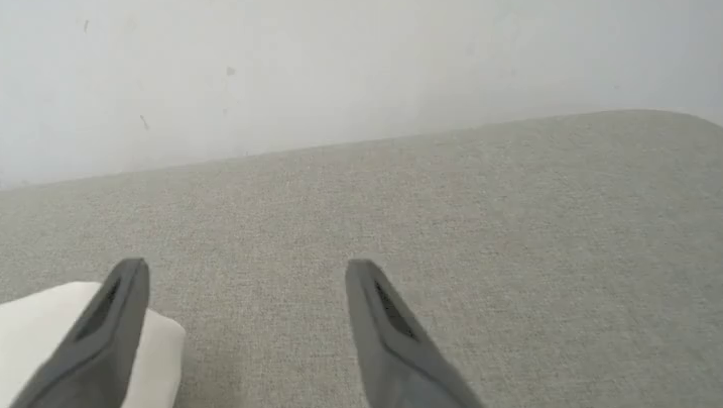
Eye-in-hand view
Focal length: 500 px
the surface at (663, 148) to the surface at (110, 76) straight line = 554mm.
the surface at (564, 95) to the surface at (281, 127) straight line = 330mm.
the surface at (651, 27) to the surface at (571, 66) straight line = 83mm.
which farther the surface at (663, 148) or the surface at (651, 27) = The surface at (651, 27).
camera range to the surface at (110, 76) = 555mm.
